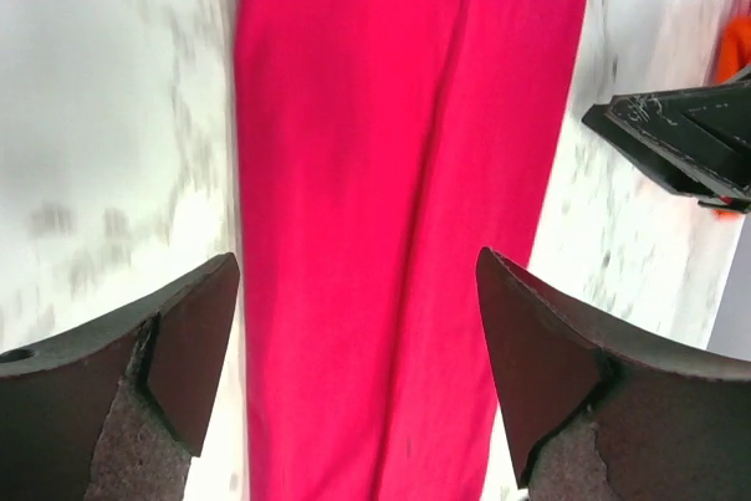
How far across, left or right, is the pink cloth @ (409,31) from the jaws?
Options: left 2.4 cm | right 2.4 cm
right 2.4 cm
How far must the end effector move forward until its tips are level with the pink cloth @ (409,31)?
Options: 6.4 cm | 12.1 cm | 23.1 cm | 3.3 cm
12.1 cm
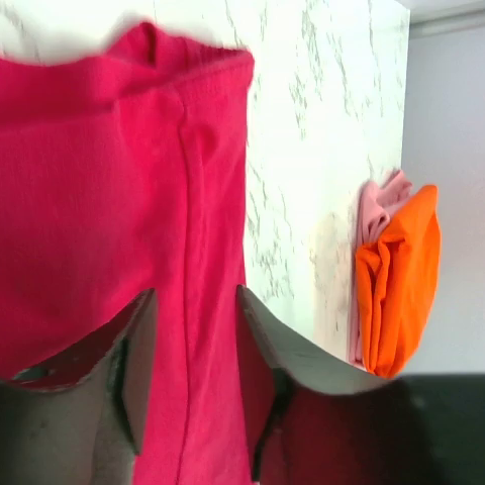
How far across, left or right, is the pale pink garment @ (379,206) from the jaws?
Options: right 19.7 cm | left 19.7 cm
right 19.7 cm
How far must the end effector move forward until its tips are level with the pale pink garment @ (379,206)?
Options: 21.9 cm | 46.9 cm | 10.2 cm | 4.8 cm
21.9 cm
